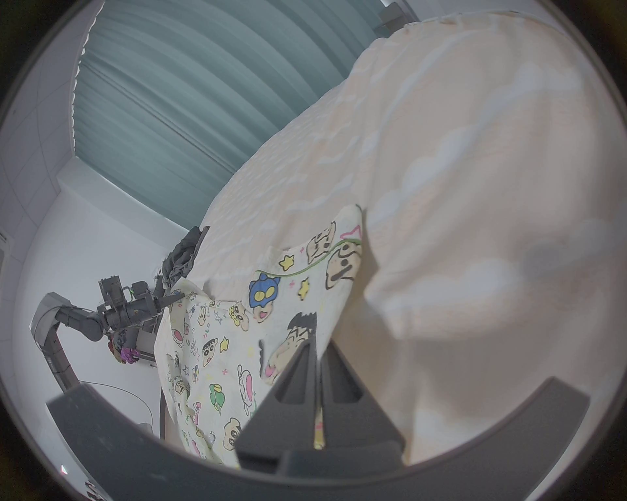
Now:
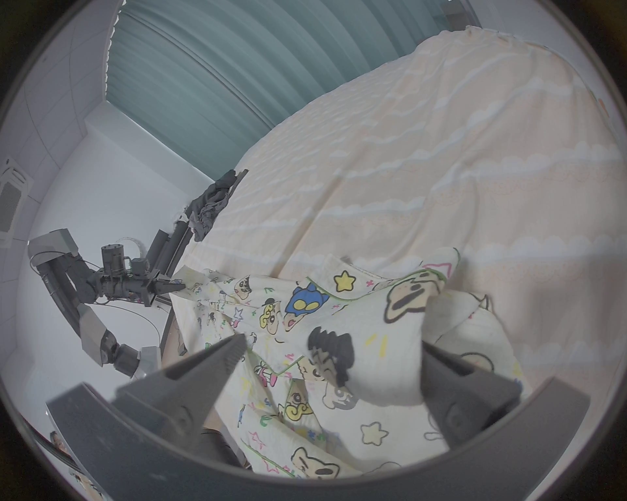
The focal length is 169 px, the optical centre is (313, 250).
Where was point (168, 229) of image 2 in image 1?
[149, 284]
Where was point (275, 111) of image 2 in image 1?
[234, 156]
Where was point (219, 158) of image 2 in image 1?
[189, 210]
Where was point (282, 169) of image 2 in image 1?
[229, 235]
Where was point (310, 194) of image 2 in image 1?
[243, 281]
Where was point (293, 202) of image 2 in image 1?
[231, 288]
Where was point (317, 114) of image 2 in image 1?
[265, 161]
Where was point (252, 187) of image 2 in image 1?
[209, 251]
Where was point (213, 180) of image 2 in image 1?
[187, 230]
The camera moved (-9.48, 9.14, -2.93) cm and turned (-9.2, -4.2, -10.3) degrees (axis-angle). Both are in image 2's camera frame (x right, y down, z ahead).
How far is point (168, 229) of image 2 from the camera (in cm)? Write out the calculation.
Match in image 1: (149, 284)
Lens distortion: too large to triangulate
Depth: about 204.0 cm
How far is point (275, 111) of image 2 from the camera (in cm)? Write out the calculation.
Match in image 1: (234, 156)
Lens distortion: too large to triangulate
Depth: about 124.4 cm
